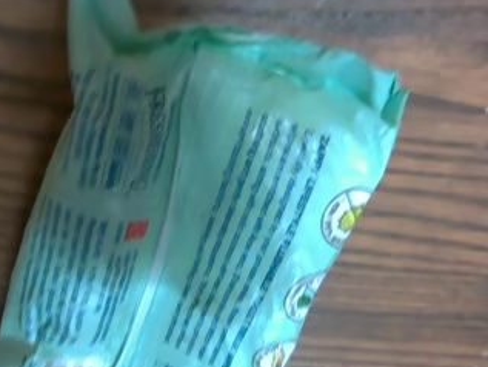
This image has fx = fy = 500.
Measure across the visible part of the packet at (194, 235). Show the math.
Real size ≈ 6.5 cm
Edges: (38, 202), (330, 264)
Apparent size = √((330 - 38)² + (264 - 202)²) = 299 px
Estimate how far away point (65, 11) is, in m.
0.111
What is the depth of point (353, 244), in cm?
13.7
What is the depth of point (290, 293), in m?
0.103
